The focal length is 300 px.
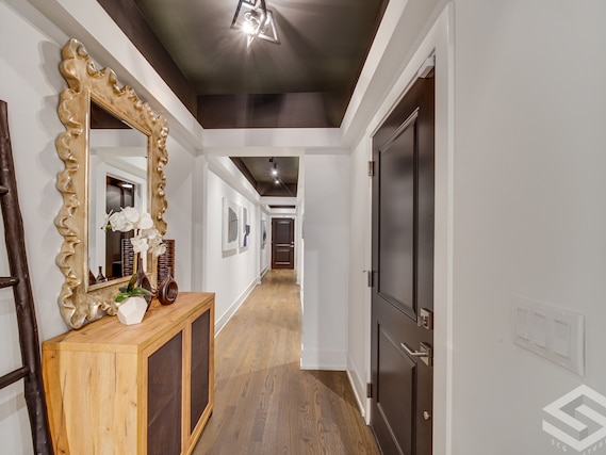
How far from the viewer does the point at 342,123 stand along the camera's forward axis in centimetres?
274

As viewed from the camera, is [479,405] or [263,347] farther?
[263,347]

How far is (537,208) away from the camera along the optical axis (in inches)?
26.4

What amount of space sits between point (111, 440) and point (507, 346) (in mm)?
1443

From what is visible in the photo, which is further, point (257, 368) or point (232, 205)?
point (232, 205)

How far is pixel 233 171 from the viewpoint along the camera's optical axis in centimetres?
440

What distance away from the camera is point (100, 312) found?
1.44m

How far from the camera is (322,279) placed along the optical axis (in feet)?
9.68

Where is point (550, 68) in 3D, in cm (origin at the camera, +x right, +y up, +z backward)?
(51, 33, -64)

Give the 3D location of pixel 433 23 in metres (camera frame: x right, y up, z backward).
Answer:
(0.52, 0.81, -1.20)

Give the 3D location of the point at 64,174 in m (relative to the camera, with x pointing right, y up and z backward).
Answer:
(-1.02, 0.23, -1.21)

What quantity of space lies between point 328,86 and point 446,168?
2.03 metres

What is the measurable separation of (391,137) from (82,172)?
1587 mm

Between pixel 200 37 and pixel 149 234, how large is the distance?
1408mm

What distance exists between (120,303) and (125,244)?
377 millimetres

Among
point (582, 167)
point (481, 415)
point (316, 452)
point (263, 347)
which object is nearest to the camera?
point (582, 167)

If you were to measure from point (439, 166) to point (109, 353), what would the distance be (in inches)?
57.7

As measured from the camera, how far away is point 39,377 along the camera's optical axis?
1013mm

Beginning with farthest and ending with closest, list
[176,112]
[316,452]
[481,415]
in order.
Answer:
[176,112]
[316,452]
[481,415]

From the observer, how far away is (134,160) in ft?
5.77

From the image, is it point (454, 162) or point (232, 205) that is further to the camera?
point (232, 205)

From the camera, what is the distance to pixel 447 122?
105 centimetres

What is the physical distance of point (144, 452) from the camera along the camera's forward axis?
3.87 ft
